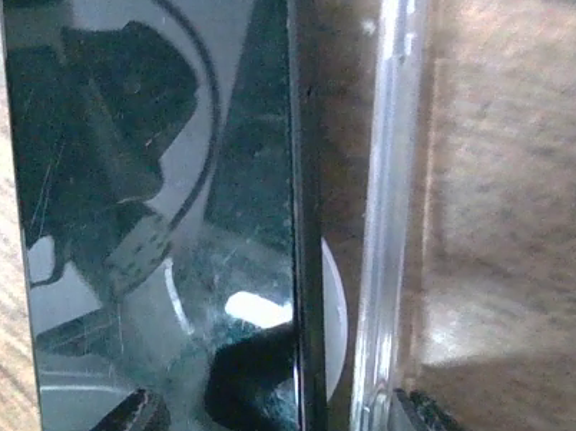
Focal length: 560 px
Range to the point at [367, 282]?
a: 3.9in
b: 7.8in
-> a
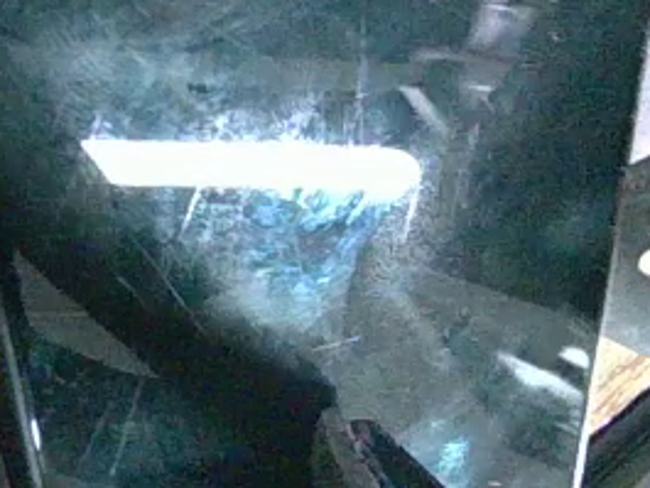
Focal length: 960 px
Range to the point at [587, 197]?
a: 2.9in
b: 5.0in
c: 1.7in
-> b
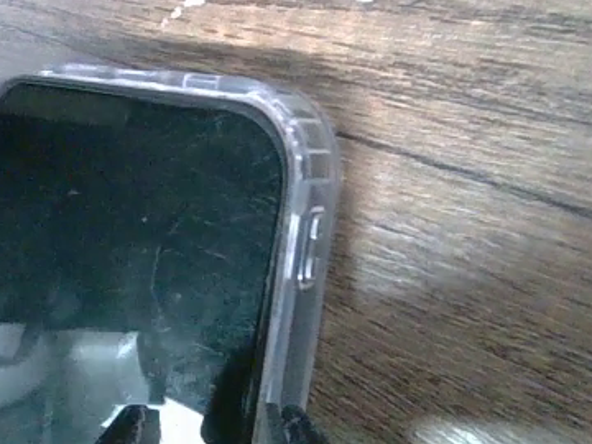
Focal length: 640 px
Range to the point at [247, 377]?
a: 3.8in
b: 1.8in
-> a
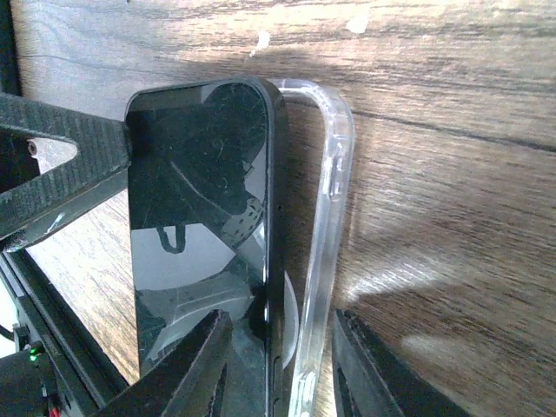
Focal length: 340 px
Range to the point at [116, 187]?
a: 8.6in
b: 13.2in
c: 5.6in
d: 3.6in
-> c
